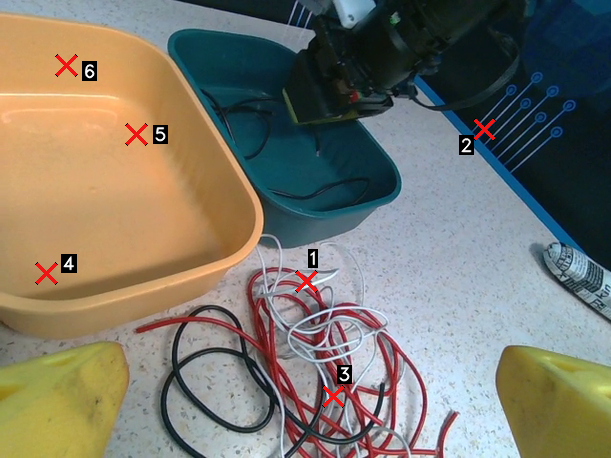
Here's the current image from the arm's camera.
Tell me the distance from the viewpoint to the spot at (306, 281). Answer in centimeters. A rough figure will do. 31
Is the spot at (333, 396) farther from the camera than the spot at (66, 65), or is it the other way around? spot at (66, 65)
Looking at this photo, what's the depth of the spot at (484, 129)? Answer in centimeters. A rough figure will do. 70
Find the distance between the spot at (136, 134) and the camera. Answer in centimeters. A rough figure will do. 33
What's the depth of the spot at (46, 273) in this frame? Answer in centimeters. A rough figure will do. 23
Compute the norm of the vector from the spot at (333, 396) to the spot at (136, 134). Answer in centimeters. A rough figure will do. 27
